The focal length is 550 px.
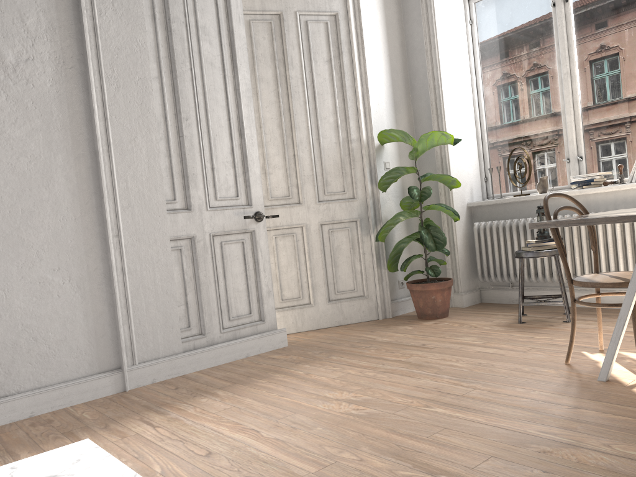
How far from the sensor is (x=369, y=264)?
480 centimetres

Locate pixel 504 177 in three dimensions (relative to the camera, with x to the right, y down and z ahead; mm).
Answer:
(1734, -607, 5118)

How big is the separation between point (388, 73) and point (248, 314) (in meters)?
2.58

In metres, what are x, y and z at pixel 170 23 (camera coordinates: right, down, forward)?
(-0.99, -1.47, 3.68)

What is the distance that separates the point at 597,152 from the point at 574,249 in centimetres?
86

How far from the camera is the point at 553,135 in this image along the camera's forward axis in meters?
4.73

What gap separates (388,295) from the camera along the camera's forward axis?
4.84 m

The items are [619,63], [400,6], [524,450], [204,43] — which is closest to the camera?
[524,450]

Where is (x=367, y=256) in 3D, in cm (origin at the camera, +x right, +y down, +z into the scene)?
(44, 11, 479)

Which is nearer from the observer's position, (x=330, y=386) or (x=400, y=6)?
(x=330, y=386)

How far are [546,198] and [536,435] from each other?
1411 millimetres

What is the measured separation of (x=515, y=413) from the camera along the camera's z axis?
2.32m

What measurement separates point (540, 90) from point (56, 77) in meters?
3.81

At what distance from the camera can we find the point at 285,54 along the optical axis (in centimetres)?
459

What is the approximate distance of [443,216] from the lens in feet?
16.5

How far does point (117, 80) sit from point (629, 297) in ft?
10.1

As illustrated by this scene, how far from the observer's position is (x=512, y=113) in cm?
499

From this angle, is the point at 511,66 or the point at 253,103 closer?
the point at 253,103

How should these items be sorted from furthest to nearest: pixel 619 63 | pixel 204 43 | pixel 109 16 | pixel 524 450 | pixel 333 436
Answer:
pixel 619 63 → pixel 204 43 → pixel 109 16 → pixel 333 436 → pixel 524 450

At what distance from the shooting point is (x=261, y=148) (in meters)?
4.54

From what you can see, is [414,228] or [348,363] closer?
[348,363]

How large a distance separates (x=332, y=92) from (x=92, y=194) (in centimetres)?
229

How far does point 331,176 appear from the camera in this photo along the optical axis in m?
4.72
